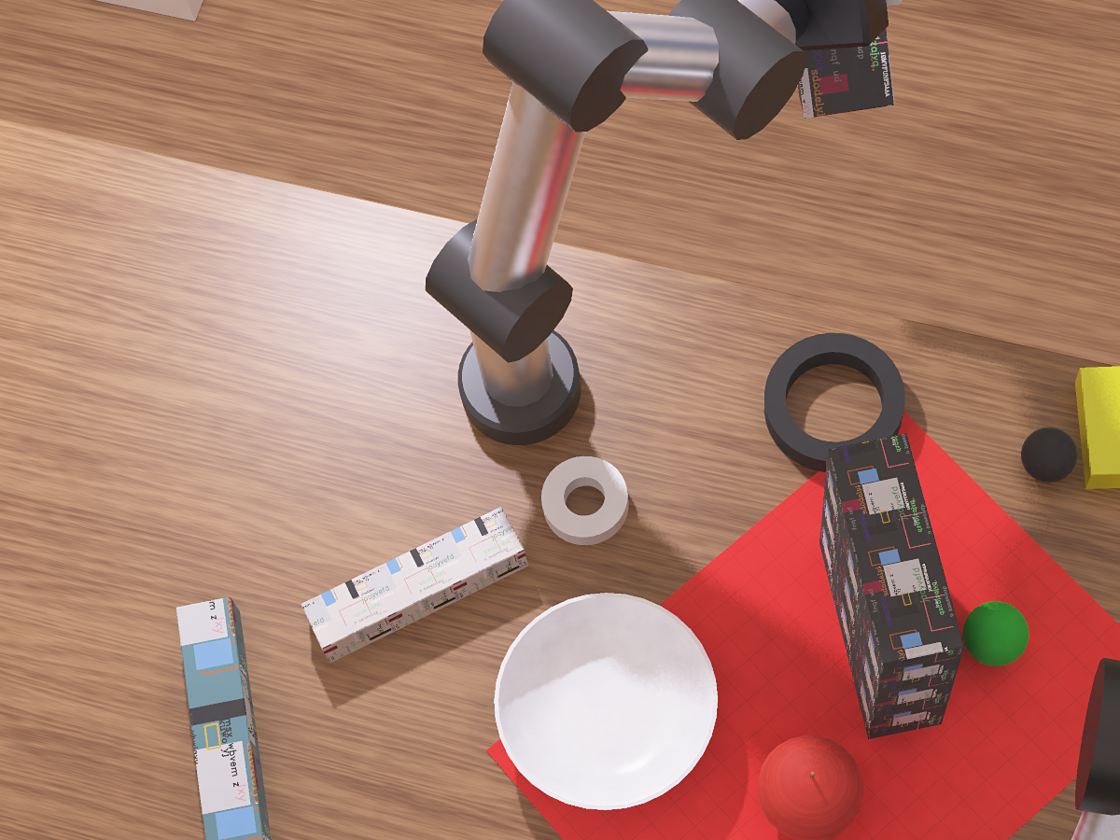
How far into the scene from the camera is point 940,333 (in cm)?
188.0

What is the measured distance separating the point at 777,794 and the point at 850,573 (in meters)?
0.170

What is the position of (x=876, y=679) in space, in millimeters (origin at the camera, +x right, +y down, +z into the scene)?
(218, 178, 1625)

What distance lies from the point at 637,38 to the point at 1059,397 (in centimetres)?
53.6

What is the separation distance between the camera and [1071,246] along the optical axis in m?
2.640

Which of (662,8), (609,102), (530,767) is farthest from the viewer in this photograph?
(662,8)

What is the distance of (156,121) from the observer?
9.140 feet

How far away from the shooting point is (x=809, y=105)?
5.937ft

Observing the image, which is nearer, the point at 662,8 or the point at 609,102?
the point at 609,102

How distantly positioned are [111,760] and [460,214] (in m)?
1.064

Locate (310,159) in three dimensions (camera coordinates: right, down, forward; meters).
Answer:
(-0.291, -0.304, 2.752)

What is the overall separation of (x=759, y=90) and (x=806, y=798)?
1.647ft

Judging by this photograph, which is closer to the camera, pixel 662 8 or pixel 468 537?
pixel 468 537

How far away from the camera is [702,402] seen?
1.872 meters

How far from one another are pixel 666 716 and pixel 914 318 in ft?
3.165

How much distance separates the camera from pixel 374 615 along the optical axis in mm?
1784

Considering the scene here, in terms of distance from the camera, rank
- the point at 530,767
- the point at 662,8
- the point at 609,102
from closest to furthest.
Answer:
the point at 609,102 < the point at 530,767 < the point at 662,8

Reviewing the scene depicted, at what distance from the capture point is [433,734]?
5.858 feet

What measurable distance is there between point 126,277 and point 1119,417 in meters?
0.808

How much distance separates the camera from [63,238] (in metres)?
1.970

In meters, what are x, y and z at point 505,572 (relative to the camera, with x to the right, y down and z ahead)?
(-0.042, 0.117, 1.819)

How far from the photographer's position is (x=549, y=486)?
1.834 m
